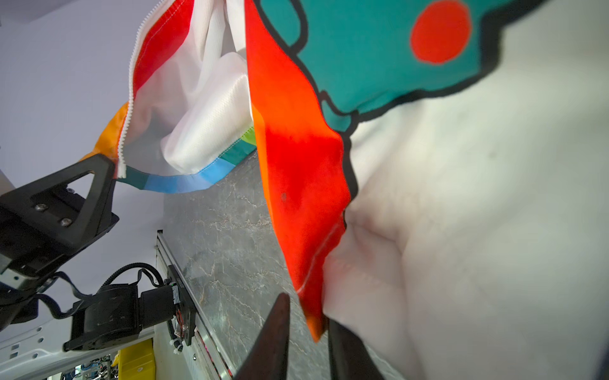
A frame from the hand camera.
Prompt: Distance between the spot at pixel (x=311, y=294) and the spot at pixel (x=129, y=255) please
(A) 120.8 centimeters
(B) 79.6 centimeters
(C) 183.5 centimeters
(D) 52.4 centimeters
Response: (B) 79.6 centimeters

Prompt: please estimate depth for the spot at pixel (x=105, y=195)
(A) 42.7 centimeters
(B) 21.1 centimeters
Response: (B) 21.1 centimeters

Prompt: Distance of the spot at pixel (x=278, y=298) from the lens?
(A) 4.2 centimeters
(B) 37.2 centimeters
(C) 18.0 centimeters
(D) 8.7 centimeters
Response: (D) 8.7 centimeters

